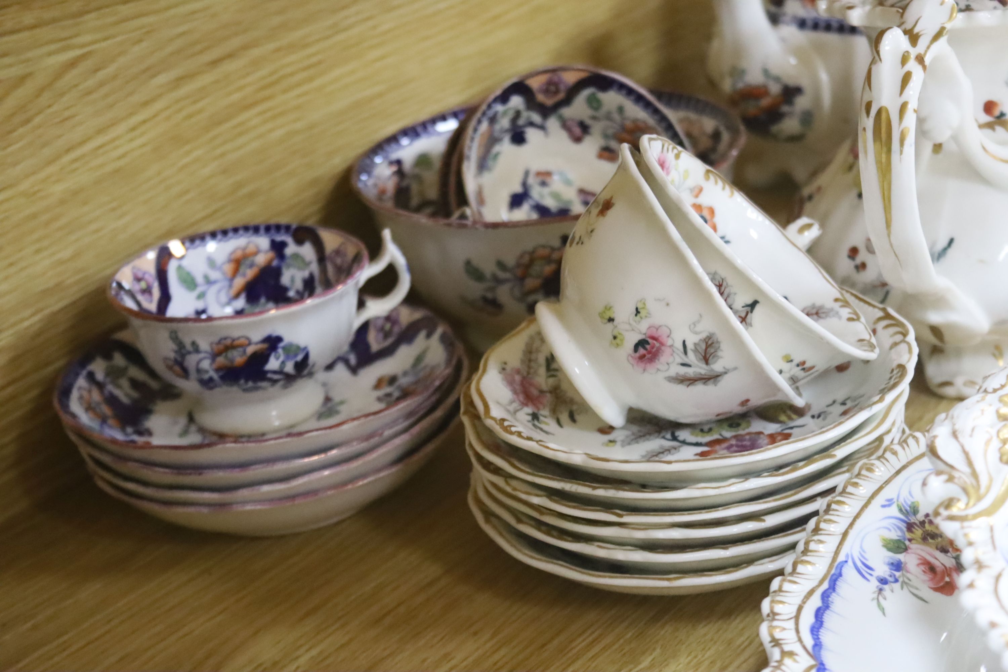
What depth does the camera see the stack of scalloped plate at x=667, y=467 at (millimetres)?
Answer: Close to 436 millimetres.
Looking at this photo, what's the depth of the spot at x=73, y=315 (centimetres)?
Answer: Maybe 54.1 centimetres.
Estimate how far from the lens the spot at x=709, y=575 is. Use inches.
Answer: Roughly 17.1 inches.
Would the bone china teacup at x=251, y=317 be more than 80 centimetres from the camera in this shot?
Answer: No.
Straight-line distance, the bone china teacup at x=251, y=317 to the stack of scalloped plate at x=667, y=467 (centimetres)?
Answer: About 15.6 centimetres, straight-line.
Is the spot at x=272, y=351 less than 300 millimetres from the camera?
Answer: No.
